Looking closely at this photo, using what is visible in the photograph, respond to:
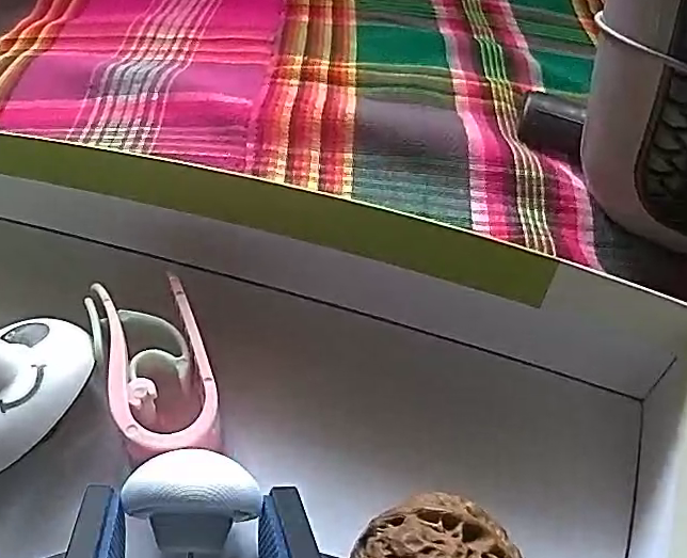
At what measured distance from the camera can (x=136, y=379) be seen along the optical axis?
0.127m

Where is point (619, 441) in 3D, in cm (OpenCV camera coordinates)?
(6.7, 3.6, 14.4)

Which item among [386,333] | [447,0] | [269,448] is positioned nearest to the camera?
[269,448]

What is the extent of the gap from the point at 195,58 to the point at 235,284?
123mm

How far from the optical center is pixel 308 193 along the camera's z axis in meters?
0.139

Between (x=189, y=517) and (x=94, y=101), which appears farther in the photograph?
(x=94, y=101)

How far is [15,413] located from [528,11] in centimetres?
28.8

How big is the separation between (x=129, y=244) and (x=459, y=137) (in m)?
0.113

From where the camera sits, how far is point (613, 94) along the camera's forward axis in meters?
0.165

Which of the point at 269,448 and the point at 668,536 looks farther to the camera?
the point at 269,448

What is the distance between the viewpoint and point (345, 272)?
0.152m

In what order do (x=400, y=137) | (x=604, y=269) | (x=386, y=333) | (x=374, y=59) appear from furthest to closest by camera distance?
(x=374, y=59), (x=400, y=137), (x=604, y=269), (x=386, y=333)

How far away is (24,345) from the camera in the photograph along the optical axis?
0.412ft

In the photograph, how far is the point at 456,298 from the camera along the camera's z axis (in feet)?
0.483

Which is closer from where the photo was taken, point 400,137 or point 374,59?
point 400,137

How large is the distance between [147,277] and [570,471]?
0.115 m

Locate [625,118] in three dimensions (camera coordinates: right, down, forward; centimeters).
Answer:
(7.8, -4.3, 16.3)

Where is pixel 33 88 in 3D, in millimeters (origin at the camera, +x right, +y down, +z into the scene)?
(-114, -76, 223)

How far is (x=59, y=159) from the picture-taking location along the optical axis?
0.495 feet

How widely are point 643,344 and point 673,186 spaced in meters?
0.053

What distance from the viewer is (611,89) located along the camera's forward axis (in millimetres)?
165

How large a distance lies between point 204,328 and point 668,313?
0.108m

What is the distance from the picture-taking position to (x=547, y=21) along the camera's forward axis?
11.48 inches
